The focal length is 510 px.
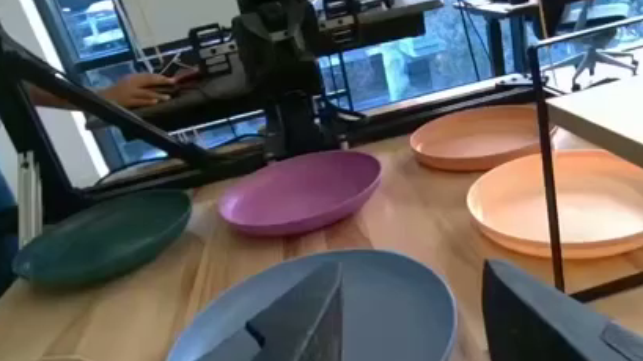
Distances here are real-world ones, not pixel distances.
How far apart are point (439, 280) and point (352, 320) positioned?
0.073 metres

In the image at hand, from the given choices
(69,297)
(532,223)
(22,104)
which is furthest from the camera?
(22,104)

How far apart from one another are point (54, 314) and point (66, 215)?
10.99 inches

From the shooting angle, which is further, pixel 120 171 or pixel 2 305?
pixel 120 171

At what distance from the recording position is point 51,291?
56.5 cm

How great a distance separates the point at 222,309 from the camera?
402 mm

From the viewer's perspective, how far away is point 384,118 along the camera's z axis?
806 mm

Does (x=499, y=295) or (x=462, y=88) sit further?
(x=462, y=88)

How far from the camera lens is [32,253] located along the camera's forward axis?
2.009ft

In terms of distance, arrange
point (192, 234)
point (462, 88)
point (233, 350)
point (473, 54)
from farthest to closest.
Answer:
1. point (473, 54)
2. point (462, 88)
3. point (192, 234)
4. point (233, 350)

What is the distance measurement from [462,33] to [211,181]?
9.148 feet

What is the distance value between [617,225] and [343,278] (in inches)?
9.33

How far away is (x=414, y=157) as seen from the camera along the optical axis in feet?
2.180

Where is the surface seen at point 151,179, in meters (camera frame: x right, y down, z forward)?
(-0.255, -0.001, 0.796)

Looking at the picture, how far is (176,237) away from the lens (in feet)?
1.917

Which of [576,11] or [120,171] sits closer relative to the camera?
[120,171]

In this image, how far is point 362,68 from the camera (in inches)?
128.80

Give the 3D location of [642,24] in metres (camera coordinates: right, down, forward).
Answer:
(0.196, -0.096, 0.294)

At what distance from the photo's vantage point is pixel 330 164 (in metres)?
0.668

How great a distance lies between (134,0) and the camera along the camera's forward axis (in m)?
3.215

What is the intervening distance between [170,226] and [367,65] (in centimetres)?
284.9

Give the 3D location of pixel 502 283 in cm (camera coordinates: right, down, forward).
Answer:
(3.3, 1.9, 8.9)

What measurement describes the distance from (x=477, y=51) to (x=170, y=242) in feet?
9.834
